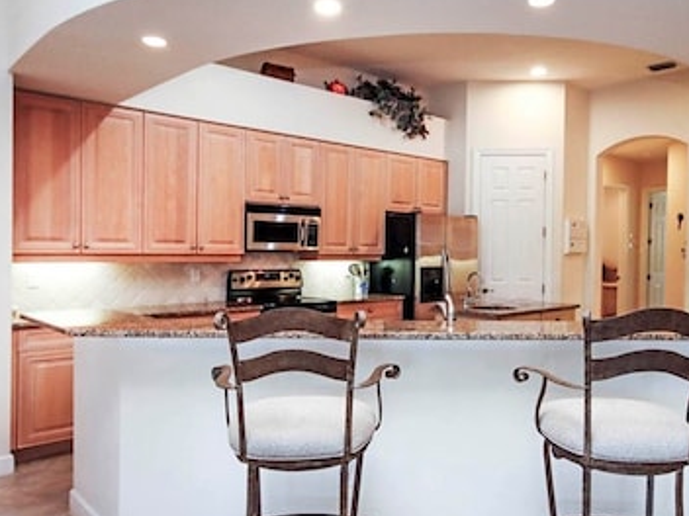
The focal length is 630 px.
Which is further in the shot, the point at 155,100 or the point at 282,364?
the point at 155,100

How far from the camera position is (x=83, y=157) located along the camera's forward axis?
174 inches

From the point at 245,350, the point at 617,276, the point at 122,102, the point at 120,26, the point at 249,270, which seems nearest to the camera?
the point at 245,350

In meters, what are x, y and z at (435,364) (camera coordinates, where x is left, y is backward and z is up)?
(-0.38, -2.57, -0.44)

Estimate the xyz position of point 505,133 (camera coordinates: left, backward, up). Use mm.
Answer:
(-1593, -6094, 1214)

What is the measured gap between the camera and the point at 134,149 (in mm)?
4609

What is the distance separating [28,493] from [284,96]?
333cm

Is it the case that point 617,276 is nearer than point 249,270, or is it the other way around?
point 249,270

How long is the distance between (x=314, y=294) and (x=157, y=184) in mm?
1812

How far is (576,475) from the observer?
98.7 inches

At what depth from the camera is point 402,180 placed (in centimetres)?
600

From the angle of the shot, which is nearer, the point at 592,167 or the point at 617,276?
the point at 592,167

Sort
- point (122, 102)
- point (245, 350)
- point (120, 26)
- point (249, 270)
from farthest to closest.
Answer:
1. point (249, 270)
2. point (122, 102)
3. point (120, 26)
4. point (245, 350)

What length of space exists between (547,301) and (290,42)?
3.75 metres

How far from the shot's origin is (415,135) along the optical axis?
6010 mm

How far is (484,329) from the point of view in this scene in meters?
2.37

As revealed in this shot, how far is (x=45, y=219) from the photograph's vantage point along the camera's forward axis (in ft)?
14.1

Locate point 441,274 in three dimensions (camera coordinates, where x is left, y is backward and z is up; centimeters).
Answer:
(-92, -582, -16)

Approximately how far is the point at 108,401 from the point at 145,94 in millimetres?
2527

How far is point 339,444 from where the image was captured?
192cm

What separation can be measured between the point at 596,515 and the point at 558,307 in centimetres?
295

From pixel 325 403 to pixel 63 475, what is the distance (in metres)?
2.45

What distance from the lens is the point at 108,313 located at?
3303mm
